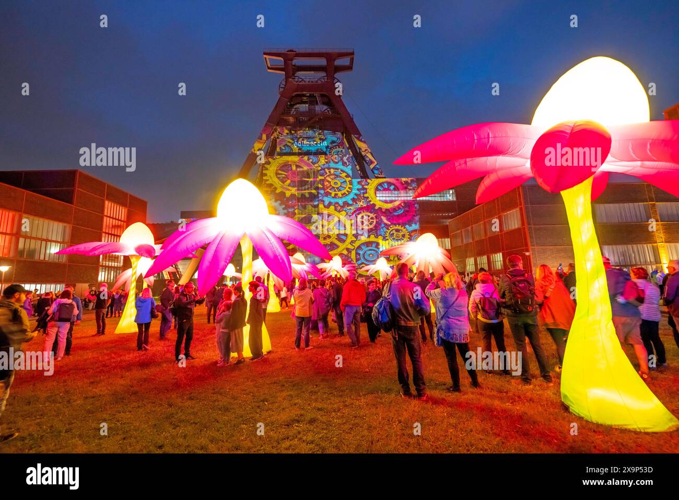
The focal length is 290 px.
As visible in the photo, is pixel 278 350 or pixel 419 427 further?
pixel 278 350

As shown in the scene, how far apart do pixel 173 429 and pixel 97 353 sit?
17.5 feet

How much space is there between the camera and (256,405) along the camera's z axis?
383cm

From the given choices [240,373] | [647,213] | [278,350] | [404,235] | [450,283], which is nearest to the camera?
[450,283]

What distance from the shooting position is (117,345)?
7574 mm

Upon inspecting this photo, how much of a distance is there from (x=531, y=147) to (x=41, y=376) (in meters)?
8.59

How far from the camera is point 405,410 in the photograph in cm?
346

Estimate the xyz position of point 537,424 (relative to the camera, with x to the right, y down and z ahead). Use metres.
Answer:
(2.09, 1.84, 3.01)

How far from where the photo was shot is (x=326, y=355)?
20.5 ft

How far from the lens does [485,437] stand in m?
2.82

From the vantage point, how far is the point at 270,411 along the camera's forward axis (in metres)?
3.62

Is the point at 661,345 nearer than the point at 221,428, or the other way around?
the point at 221,428

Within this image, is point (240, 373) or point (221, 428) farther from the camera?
point (240, 373)

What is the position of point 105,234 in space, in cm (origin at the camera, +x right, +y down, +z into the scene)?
(-2077, -141, 2536)

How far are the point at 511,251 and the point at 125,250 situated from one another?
23043 mm

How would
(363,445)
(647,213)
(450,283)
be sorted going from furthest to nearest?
(647,213), (450,283), (363,445)

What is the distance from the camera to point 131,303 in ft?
32.7

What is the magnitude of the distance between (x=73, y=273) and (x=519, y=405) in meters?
29.1

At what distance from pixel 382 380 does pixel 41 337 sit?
11375mm

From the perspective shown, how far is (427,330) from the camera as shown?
8812mm

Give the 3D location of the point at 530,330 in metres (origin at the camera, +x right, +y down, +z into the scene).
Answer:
(2.79, 1.17, 4.17)

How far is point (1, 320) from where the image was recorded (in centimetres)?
297
